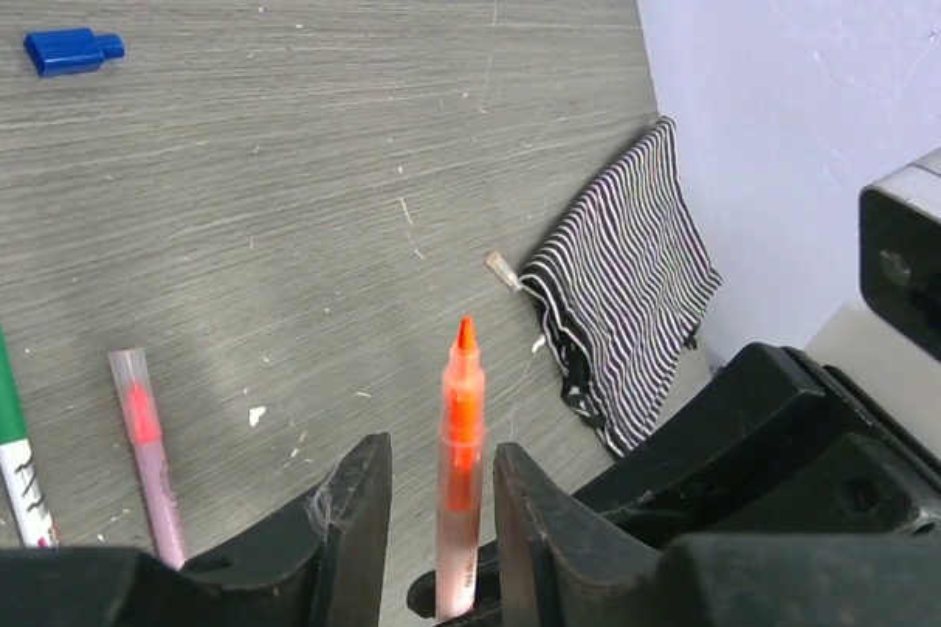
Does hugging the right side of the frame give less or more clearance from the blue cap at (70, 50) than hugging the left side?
More.
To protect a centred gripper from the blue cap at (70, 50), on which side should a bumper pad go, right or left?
Left.
